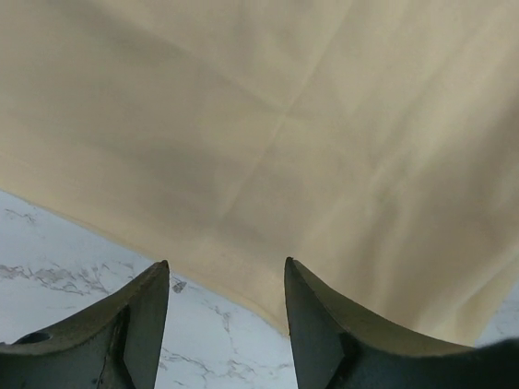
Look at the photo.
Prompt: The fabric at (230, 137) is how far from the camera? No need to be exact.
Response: about 17 cm

